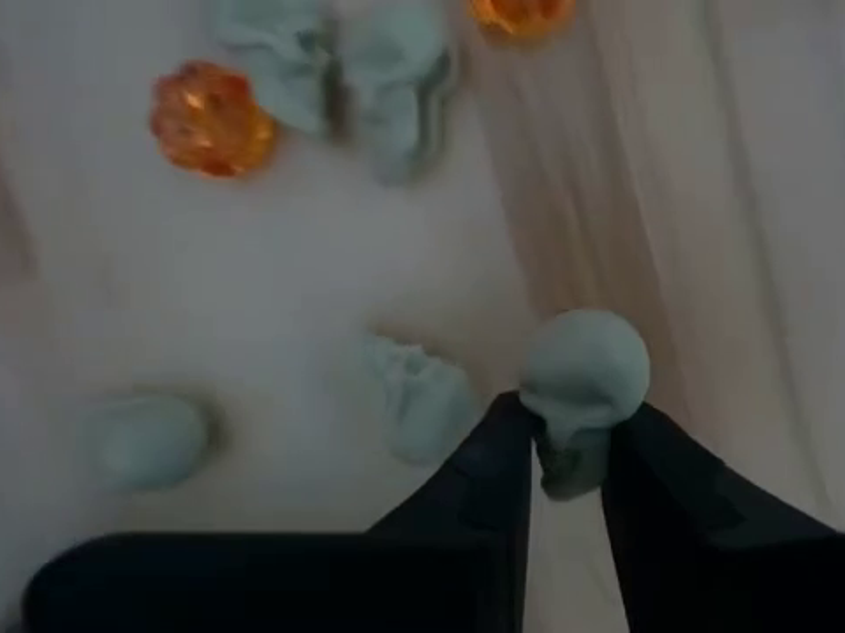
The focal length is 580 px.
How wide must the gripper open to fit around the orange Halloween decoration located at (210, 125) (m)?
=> 0.023 metres.
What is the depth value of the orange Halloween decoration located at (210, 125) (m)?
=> 0.123 metres.
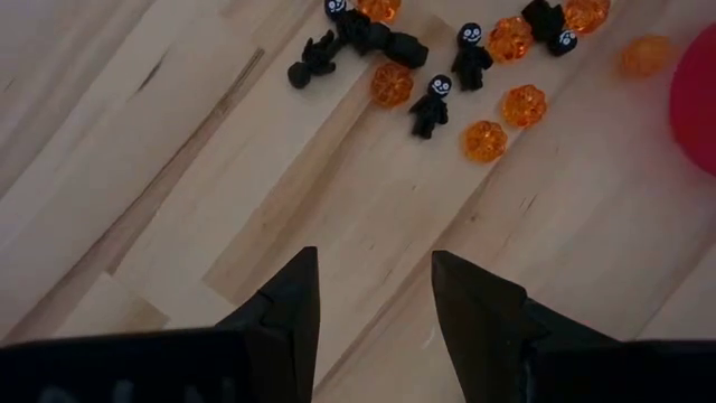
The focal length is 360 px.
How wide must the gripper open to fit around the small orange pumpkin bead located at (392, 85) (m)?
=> 0.022 metres.
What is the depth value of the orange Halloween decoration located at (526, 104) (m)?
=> 0.205 metres.
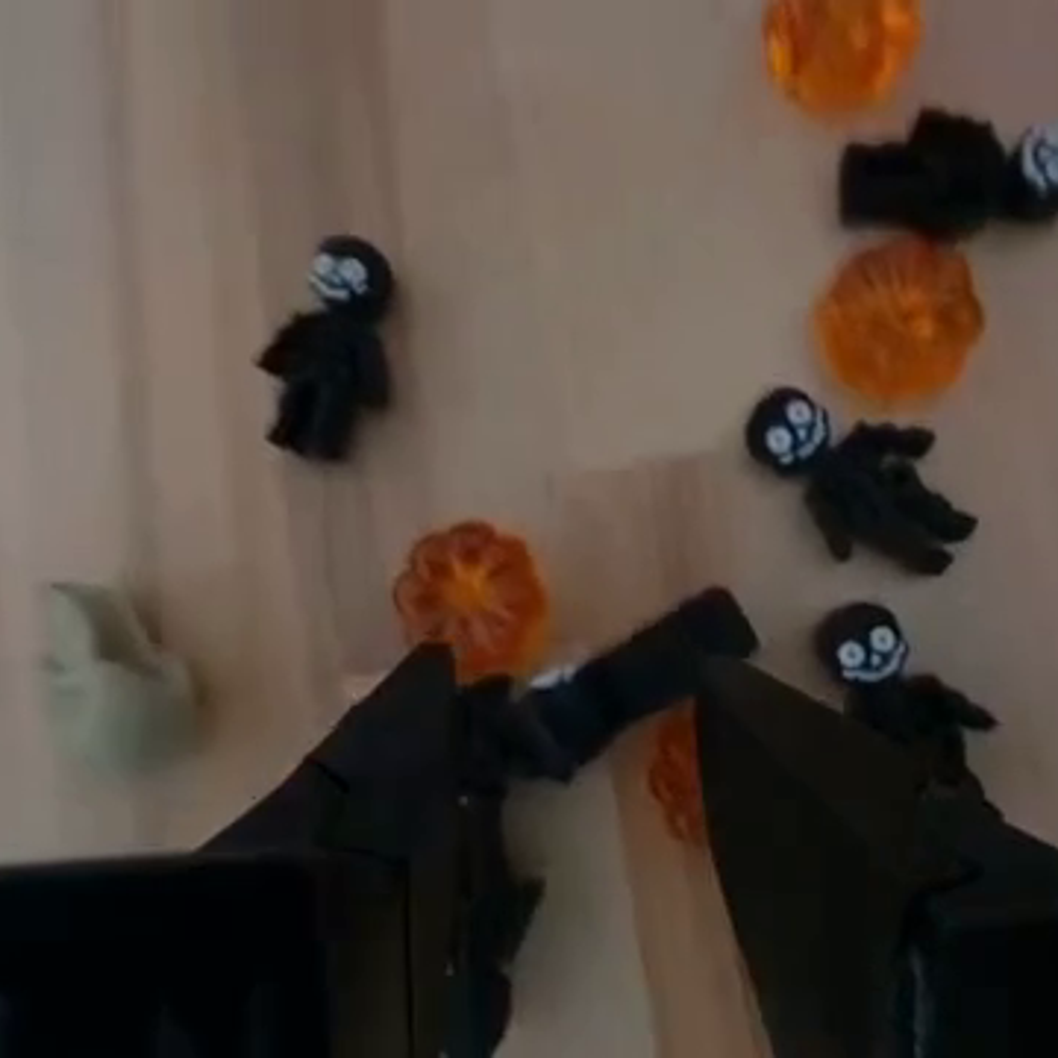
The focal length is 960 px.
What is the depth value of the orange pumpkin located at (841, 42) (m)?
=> 0.150 metres.
